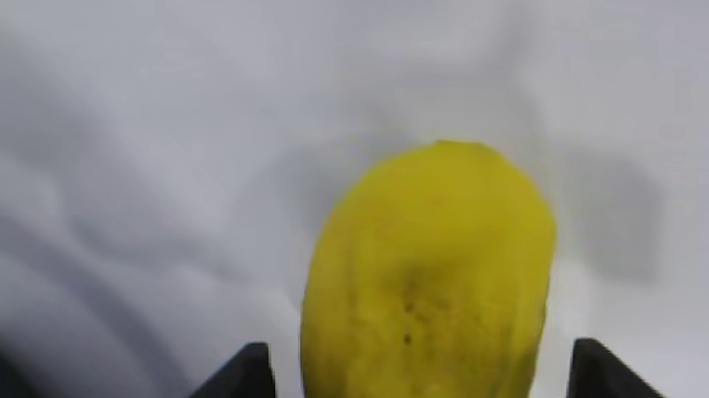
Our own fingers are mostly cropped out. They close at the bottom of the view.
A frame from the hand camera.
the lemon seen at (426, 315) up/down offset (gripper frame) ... Up by 2 cm
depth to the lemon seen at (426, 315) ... 10 cm
